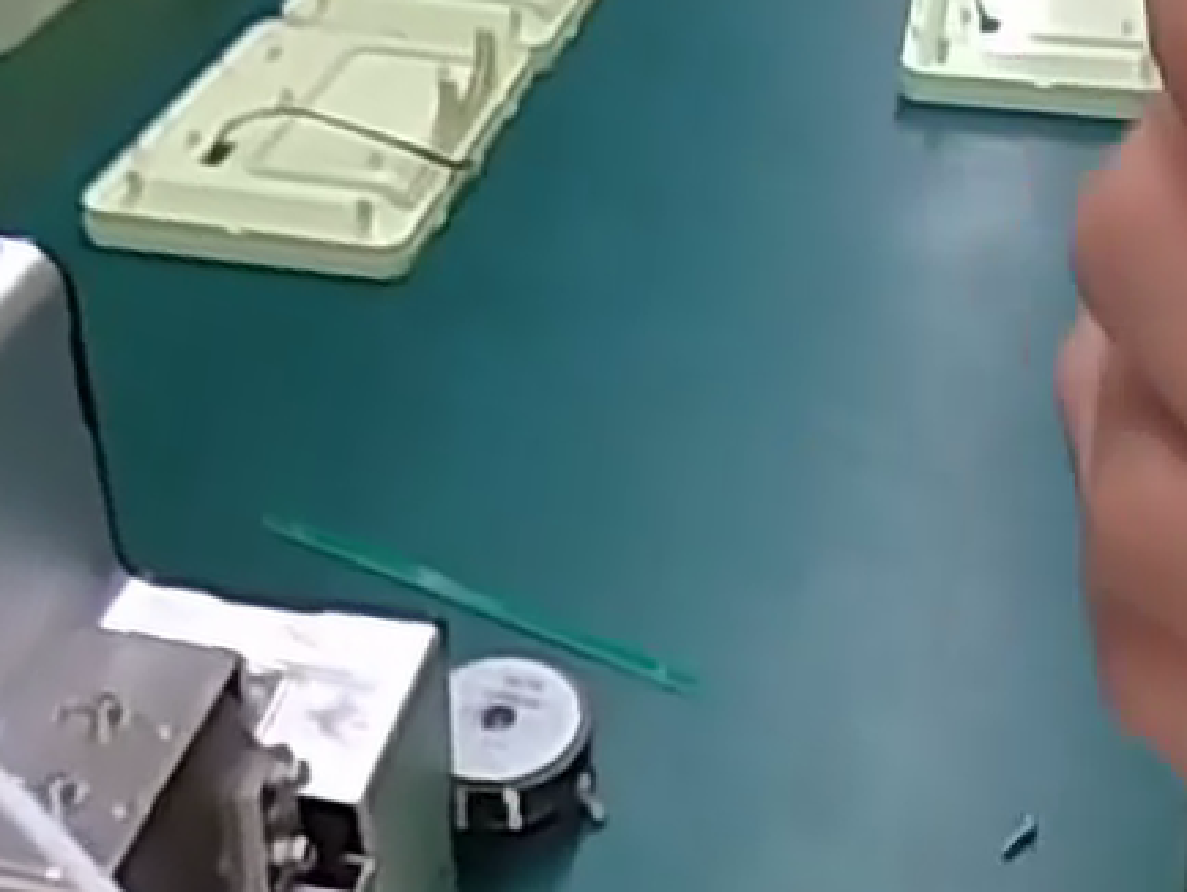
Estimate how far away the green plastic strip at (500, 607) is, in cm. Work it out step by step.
Edge pixels: (268, 517), (692, 689)
True size ≈ 10.5 cm
Size in pixels = √((692 - 268)² + (689 - 517)²) = 458 px
Focal length ≈ 1860 px
Depth = focal length × true size / size in pixels = 1860 × 10.5 / 458 = 42.6 cm
